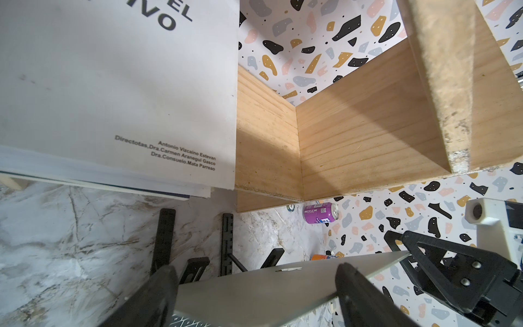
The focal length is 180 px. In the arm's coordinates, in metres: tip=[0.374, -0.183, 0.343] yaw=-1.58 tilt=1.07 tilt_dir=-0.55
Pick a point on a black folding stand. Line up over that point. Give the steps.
Black folding stand: pixel (226, 235)
Spot straight below the gripper: (128, 257)
Gap right in the image ≈ 0.191 m
Gap up in the image ≈ 0.042 m
Image right, in the arm's axes = (cos(yaw), sin(yaw)) = (cos(-1.58), sin(-1.58)) = (-0.009, -1.000)
Image up, in the arm's axes = (-sin(yaw), cos(yaw)) = (1.000, -0.009)
Move = gap right · image right + gap up · image up = 0.191 · (-0.009, -1.000) + 0.042 · (1.000, -0.009) = (0.040, -0.191) m
Goal = tip + move = (0.374, -0.183) + (0.040, -0.191) = (0.414, -0.374) m
Length of the move = √(0.040² + (-0.191)²) = 0.195 m
Lined up before the move (within 0.02 m)? 0.195 ≥ 0.02, so no
